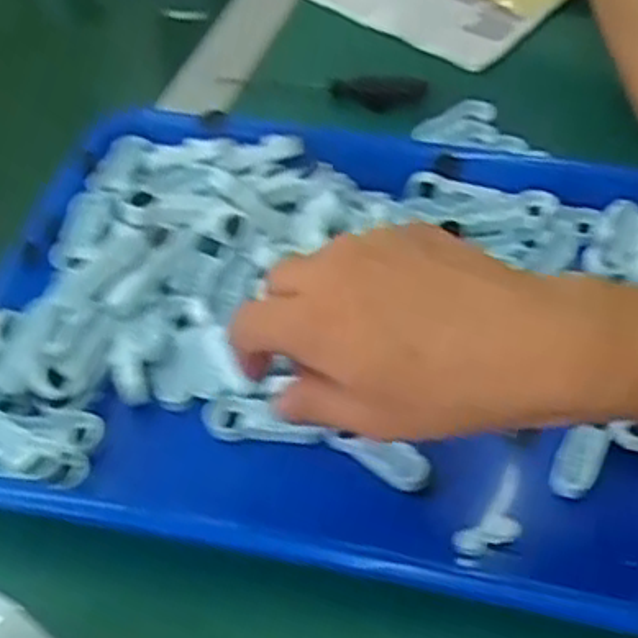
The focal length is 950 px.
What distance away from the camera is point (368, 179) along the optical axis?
501mm

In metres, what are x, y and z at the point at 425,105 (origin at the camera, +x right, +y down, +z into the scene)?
(0.062, -0.124, 0.554)

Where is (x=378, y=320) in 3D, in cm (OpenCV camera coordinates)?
(1.9, 0.1, 30.8)

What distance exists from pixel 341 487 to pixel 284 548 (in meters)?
0.055

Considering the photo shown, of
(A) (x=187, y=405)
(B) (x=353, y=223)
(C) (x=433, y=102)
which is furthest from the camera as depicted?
(C) (x=433, y=102)

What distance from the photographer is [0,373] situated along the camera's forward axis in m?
0.421

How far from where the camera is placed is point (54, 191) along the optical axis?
1.587 feet

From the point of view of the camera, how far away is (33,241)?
46.6 cm

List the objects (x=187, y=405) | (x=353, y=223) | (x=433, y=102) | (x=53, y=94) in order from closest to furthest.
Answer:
(x=187, y=405)
(x=353, y=223)
(x=433, y=102)
(x=53, y=94)

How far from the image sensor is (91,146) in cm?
50.1

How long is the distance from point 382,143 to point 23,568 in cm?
27.0

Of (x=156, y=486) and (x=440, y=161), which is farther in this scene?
(x=440, y=161)

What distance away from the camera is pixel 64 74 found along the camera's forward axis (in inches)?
40.27

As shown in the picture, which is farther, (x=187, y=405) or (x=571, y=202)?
(x=571, y=202)

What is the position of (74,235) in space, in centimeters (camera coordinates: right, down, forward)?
(-12.1, -4.1, 48.1)

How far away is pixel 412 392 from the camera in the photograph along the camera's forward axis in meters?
0.303

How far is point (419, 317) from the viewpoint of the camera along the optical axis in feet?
0.996

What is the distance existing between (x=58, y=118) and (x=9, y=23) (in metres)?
0.115

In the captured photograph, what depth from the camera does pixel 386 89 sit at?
1.859 feet

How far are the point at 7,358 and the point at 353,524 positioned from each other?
169 millimetres

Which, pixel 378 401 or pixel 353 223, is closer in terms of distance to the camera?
pixel 378 401

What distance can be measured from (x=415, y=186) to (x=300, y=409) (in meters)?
0.181

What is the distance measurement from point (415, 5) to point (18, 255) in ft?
1.049
